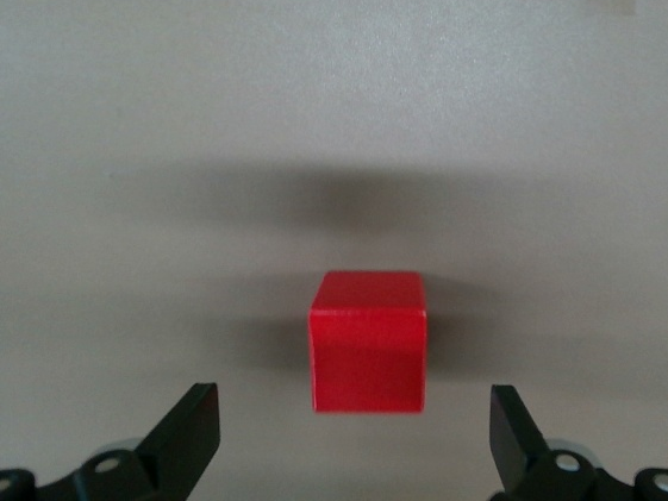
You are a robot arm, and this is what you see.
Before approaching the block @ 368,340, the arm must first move 0.4 centimeters to the right and 1.0 centimeters up.
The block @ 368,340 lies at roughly 19.1 centimeters from the camera.
